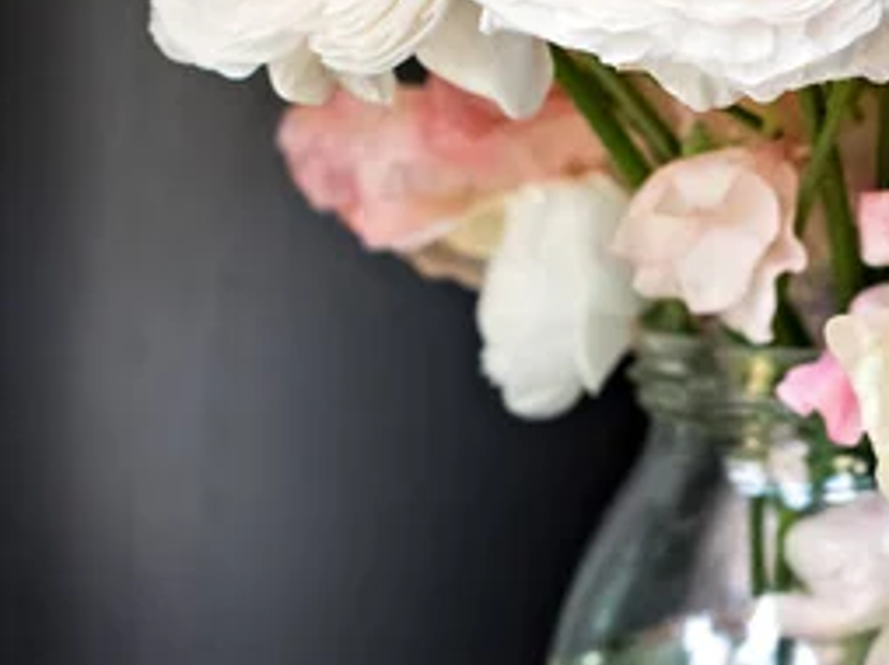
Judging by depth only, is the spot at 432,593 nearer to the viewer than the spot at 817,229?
no
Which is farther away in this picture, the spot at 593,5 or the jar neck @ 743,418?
jar neck @ 743,418
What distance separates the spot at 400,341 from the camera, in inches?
35
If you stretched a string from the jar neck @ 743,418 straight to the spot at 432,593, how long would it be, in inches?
5
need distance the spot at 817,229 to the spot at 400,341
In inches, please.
6
